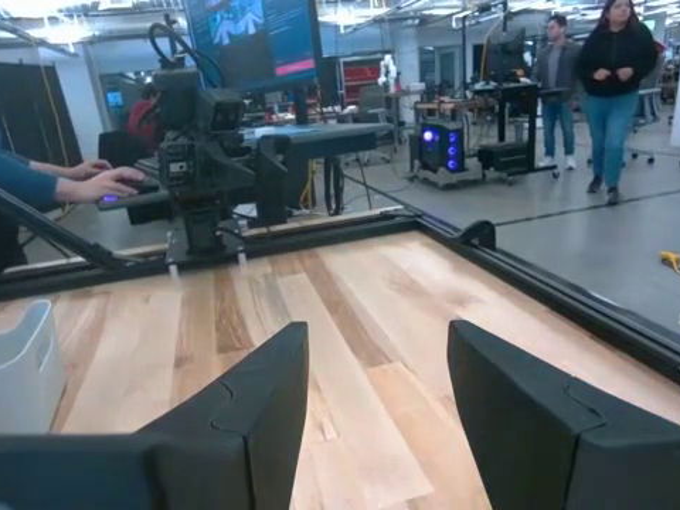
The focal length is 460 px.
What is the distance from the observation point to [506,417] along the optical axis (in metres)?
0.08

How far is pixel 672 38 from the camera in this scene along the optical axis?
5.06 meters

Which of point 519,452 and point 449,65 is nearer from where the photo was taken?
point 519,452

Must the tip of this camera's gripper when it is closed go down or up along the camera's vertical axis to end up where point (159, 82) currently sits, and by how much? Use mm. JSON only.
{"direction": "up", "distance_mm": 235}

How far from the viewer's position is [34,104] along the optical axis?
439.1cm

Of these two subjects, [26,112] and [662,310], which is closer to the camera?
[662,310]

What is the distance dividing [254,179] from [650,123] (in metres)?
6.62

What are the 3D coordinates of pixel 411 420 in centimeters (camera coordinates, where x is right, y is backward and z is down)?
(5.5, -35.7, 12.8)

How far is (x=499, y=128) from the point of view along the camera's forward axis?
471.4cm

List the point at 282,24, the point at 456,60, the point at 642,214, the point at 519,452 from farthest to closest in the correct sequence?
the point at 456,60
the point at 642,214
the point at 282,24
the point at 519,452

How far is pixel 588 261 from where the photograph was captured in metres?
2.84

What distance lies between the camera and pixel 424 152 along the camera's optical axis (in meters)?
4.95

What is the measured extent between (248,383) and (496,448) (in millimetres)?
46

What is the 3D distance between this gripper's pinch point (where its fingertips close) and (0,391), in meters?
0.34

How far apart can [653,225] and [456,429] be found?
3717 millimetres

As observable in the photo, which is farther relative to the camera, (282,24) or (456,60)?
(456,60)

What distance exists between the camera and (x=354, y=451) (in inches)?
13.01

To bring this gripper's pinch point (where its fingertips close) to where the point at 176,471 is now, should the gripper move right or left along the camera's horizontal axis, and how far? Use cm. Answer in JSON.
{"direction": "left", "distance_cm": 2.3}

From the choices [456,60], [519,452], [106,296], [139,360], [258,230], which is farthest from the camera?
[456,60]

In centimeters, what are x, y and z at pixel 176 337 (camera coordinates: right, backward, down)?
(-18.6, -51.9, 9.4)

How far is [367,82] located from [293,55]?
13.549 feet

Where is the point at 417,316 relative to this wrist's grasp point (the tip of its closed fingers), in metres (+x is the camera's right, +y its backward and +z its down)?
(0.078, -0.410, 0.050)

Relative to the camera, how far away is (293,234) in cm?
81.6

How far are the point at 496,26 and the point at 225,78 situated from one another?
166.64 inches

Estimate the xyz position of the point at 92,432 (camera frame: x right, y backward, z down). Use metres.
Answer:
(-0.204, -0.373, 0.147)

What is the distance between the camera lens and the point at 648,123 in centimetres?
566.2

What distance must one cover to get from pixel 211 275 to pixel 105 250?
0.17 meters
